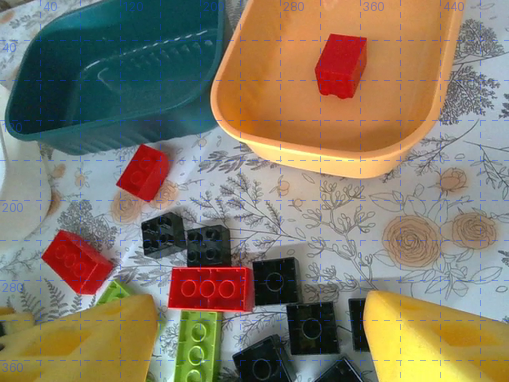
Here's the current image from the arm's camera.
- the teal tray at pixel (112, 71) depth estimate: 388 millimetres
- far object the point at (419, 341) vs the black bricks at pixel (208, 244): the black bricks at pixel (208, 244)
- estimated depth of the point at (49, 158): 373 millimetres
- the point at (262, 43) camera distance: 289 millimetres
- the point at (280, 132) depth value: 284 millimetres
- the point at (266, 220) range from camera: 264 millimetres
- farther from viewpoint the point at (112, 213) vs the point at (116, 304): the point at (112, 213)
